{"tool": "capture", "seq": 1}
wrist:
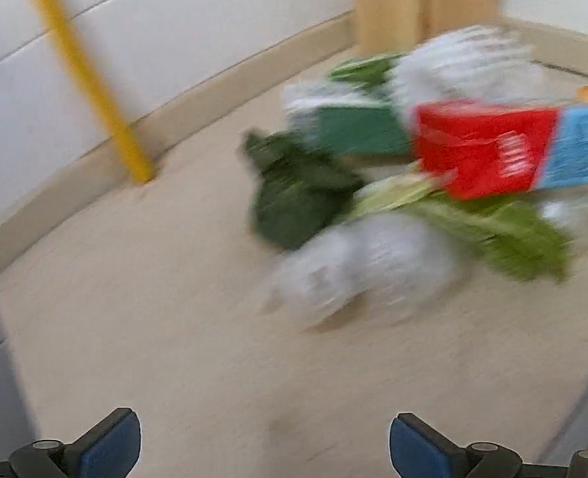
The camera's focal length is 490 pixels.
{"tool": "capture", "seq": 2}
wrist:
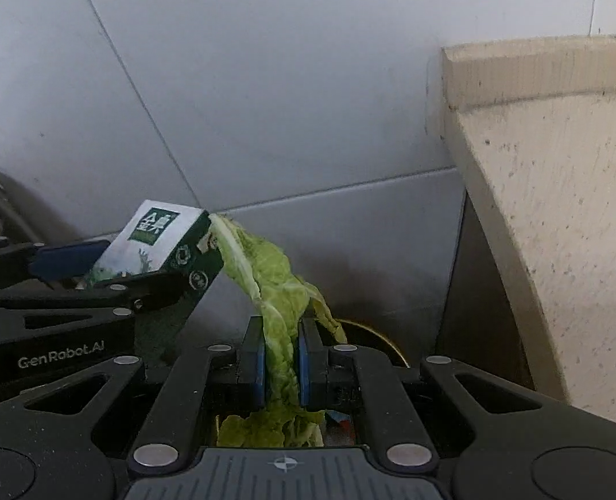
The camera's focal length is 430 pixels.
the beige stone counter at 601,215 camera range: 199 mm
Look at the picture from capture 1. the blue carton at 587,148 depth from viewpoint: 215 mm
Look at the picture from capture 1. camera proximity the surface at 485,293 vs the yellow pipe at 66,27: the surface at 485,293
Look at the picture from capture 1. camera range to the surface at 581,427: 176 mm
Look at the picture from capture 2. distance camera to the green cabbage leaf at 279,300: 134 mm
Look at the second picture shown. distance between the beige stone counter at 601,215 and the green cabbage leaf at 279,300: 188 mm
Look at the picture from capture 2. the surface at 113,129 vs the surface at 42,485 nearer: the surface at 42,485
